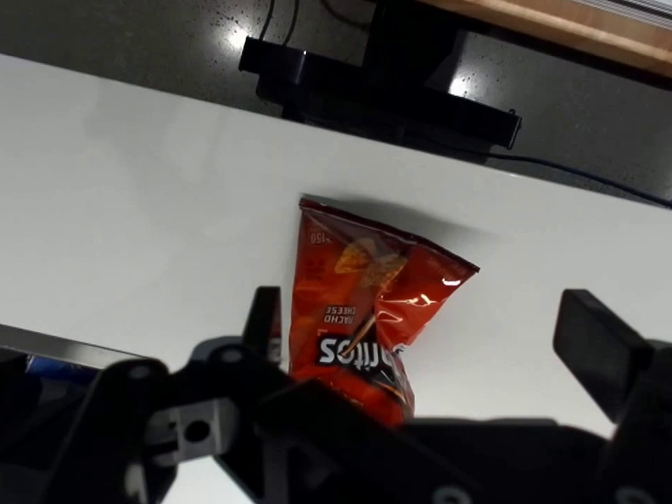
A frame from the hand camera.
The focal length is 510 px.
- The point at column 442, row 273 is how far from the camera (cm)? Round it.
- 33 centimetres
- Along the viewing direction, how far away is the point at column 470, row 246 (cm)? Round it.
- 38 centimetres
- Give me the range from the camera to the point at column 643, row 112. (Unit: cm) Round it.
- 94 centimetres
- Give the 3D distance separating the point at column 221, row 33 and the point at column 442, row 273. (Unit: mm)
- 821 millimetres
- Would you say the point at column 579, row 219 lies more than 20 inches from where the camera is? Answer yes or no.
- no
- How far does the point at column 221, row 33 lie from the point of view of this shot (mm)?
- 972 millimetres
